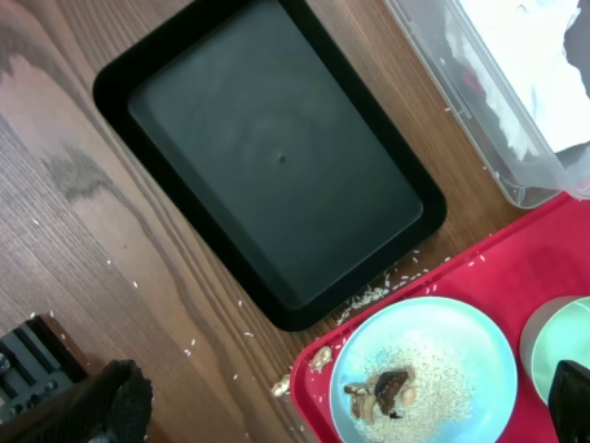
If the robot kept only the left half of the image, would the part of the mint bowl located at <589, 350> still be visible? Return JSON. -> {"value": "no"}
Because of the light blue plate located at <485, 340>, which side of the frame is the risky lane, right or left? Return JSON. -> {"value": "right"}
